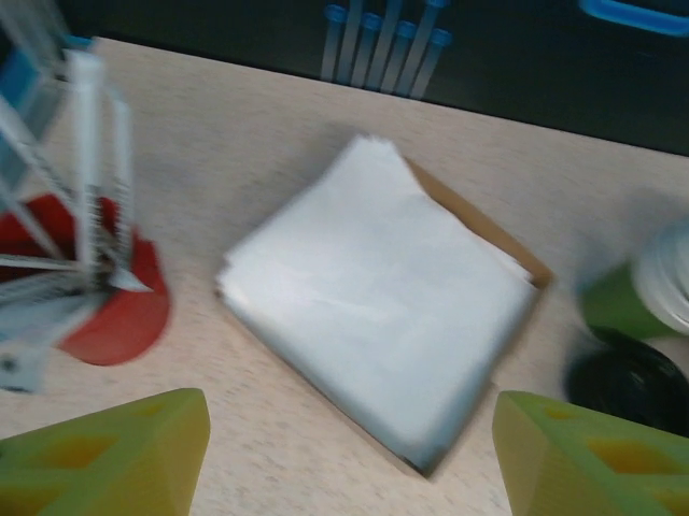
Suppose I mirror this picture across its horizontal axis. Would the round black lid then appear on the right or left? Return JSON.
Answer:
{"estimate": "right"}
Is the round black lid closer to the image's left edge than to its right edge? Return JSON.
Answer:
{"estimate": "no"}
